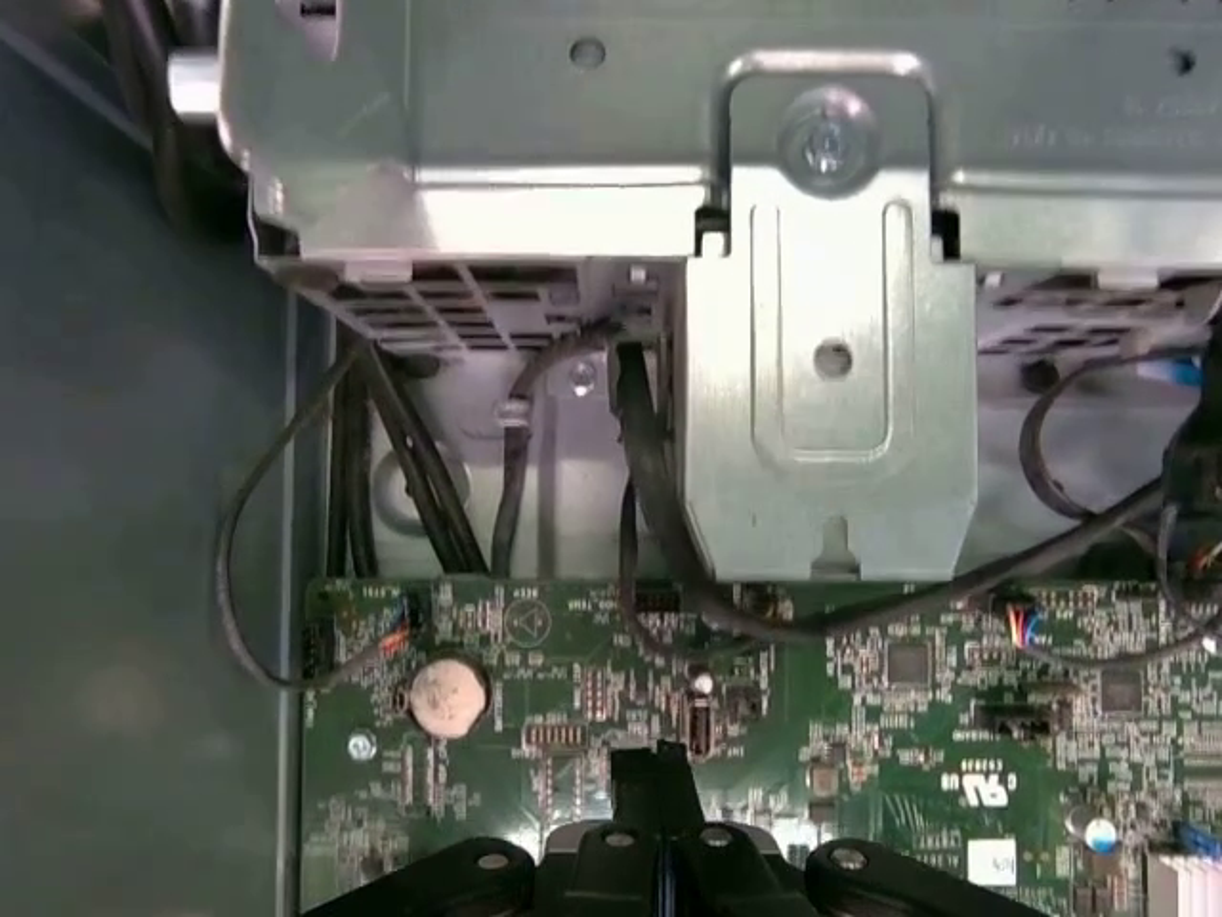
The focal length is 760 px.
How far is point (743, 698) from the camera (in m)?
0.202
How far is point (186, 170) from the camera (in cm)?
12.9
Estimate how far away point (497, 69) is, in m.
0.125
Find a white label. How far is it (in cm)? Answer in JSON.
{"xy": [990, 858], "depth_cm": 20.1}
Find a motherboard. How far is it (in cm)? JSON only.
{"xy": [1033, 778], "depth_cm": 20.2}
